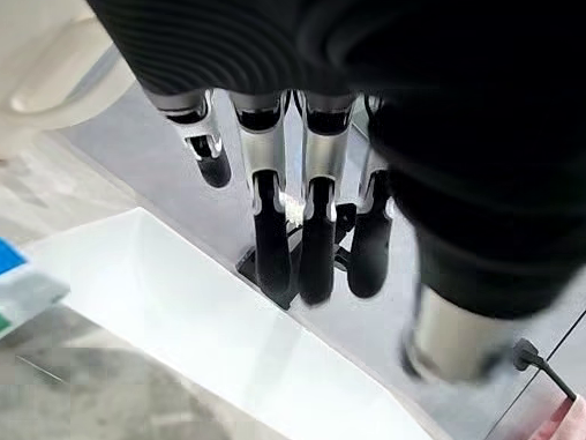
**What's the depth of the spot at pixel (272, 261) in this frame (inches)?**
6.1

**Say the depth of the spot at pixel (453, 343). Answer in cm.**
8.4

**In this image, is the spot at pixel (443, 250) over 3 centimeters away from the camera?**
Yes.

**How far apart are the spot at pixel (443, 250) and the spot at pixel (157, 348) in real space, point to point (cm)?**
14.3

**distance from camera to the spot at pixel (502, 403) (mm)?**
726

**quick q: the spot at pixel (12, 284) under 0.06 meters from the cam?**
No.

